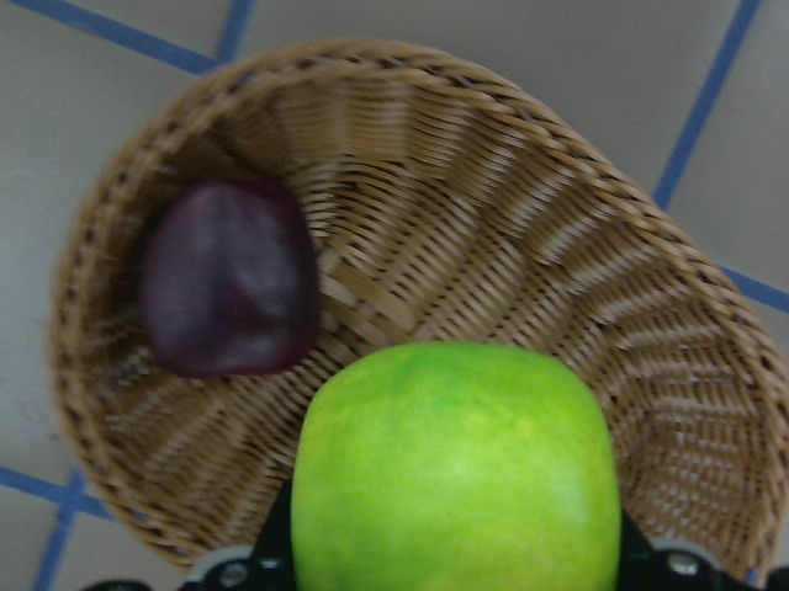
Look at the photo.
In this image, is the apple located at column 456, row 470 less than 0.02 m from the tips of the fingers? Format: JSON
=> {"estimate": false}
